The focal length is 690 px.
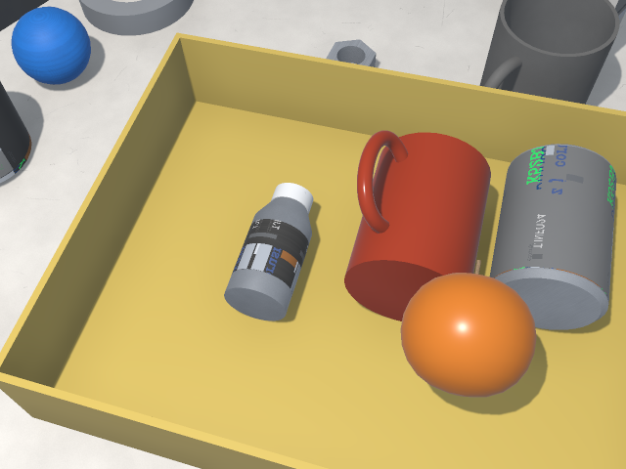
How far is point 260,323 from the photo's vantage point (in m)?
0.49

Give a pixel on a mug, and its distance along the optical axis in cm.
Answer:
(553, 35), 58.9 cm

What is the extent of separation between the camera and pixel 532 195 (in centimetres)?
46.4

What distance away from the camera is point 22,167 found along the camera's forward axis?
573 millimetres

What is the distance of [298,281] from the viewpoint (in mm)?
508

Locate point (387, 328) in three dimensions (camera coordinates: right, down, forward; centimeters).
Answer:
(5.2, 6.6, 48.7)

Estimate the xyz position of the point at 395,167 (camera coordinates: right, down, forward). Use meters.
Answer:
(0.056, -0.045, 0.472)

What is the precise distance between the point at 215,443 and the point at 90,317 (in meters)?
0.17

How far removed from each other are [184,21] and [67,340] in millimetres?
344

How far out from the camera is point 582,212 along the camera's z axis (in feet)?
1.47

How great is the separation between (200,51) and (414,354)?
12.13 inches

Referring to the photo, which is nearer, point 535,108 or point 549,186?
point 549,186

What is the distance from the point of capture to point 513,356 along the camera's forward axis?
1.216 ft

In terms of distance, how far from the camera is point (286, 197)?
0.50 meters

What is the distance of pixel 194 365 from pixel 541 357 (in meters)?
0.24

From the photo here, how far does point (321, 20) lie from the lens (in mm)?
664

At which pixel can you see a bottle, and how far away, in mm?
(272,255), 469 mm

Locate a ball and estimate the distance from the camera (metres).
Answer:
[51,45], 0.573 metres
